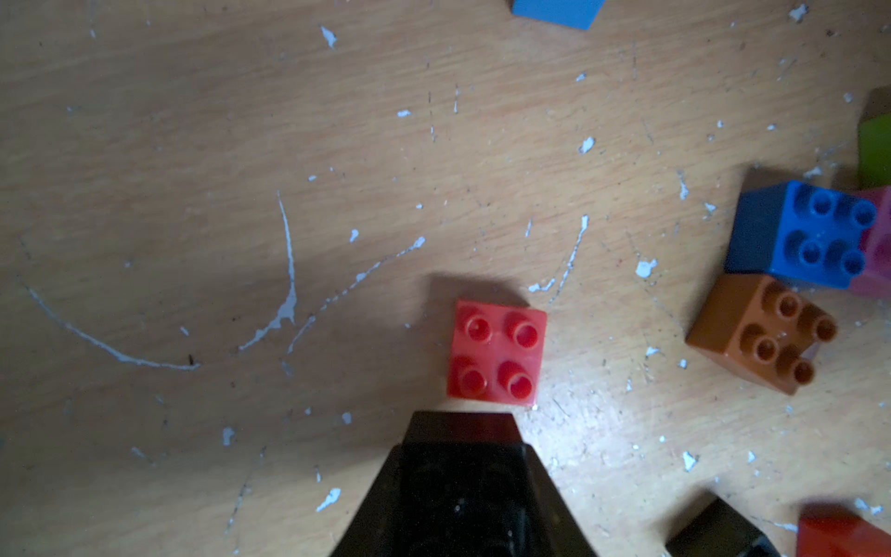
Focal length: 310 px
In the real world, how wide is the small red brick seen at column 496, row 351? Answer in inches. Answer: ~1.2 inches
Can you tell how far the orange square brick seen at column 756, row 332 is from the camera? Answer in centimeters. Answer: ~11.3 centimeters
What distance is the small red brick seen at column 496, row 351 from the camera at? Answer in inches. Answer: ~4.2 inches
